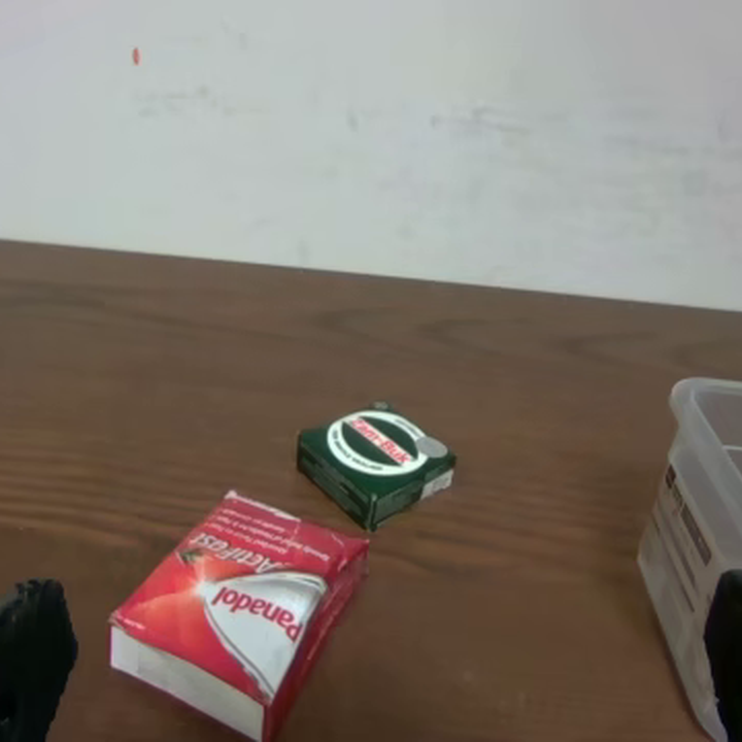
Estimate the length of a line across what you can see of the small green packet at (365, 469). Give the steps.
Actual span: about 6.2 cm
Edge pixels: (336, 502), (410, 421)
Apparent span = sqrt((410 - 336)^2 + (502 - 421)^2) = 110 px
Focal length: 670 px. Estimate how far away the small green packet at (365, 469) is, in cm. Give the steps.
Depth = focal length * actual span / apparent span = 670 * 6.2 / 110 = 37.8 cm
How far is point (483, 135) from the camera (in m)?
0.553
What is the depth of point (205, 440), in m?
0.395
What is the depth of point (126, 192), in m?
0.589
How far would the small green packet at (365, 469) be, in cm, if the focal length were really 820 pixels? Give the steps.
Depth = focal length * actual span / apparent span = 820 * 6.2 / 110 = 46.2 cm
